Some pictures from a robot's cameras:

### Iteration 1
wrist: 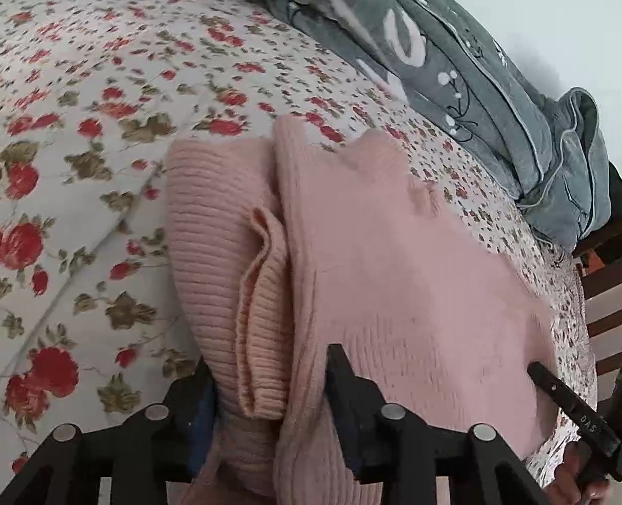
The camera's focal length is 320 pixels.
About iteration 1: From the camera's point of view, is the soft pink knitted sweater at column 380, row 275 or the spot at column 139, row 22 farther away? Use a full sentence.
Of the spot at column 139, row 22 and the soft pink knitted sweater at column 380, row 275, the one with the larger depth is the spot at column 139, row 22.
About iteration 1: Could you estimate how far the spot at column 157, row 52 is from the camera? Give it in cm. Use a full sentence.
Along the camera's viewing axis, the spot at column 157, row 52 is 18.9 cm out.

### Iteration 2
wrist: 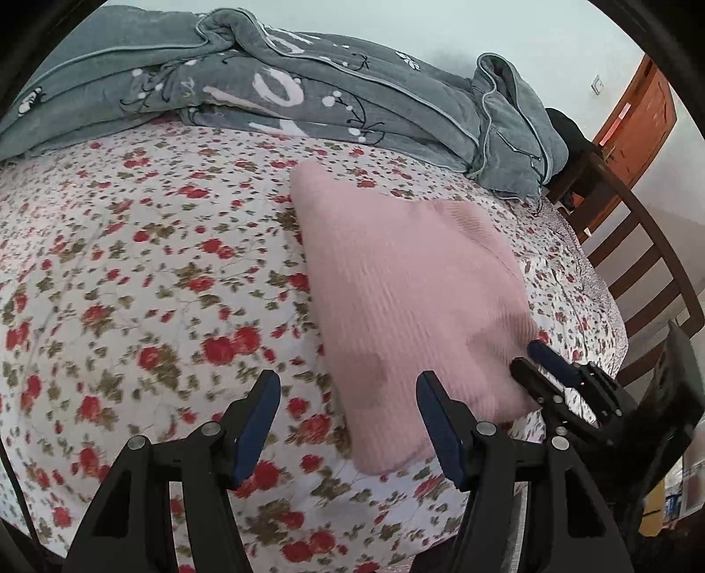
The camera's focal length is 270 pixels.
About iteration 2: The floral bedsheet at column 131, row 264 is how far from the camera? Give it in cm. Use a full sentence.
The floral bedsheet at column 131, row 264 has a depth from the camera of 17.9 cm.
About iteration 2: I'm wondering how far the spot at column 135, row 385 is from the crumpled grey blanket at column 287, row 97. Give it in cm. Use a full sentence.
distance from the crumpled grey blanket at column 287, row 97 to the spot at column 135, row 385 is roughly 45.7 cm
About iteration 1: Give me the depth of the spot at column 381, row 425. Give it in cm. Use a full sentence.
The scene depth at the spot at column 381, row 425 is 7.1 cm.
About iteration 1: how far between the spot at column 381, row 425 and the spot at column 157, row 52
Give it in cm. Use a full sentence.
Between the spot at column 381, row 425 and the spot at column 157, row 52, the distance is 27.0 cm.
